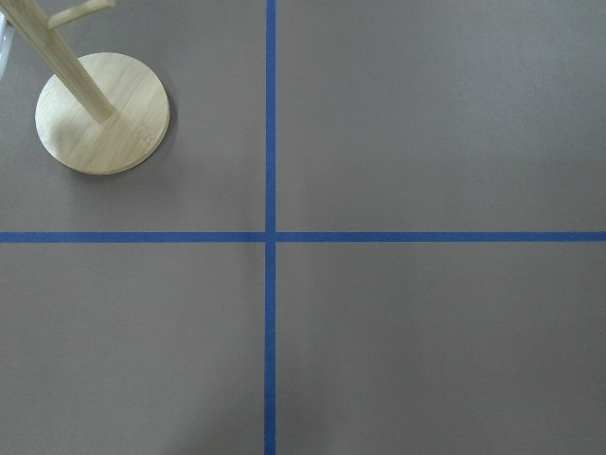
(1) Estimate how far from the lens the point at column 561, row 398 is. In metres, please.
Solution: Roughly 0.416 metres.
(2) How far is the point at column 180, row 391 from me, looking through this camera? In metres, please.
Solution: About 0.399 metres.
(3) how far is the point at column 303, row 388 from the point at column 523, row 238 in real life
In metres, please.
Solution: That's roughly 0.264 metres.
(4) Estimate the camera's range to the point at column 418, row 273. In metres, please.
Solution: Maybe 0.433 metres.
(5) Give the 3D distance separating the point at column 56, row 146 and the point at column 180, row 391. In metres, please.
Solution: It's about 0.263 metres.
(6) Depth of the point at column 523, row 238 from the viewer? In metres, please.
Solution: Close to 0.446 metres.
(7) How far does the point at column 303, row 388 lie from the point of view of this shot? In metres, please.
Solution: The camera is 0.406 metres from the point at column 303, row 388.
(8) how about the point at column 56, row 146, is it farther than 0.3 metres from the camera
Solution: yes
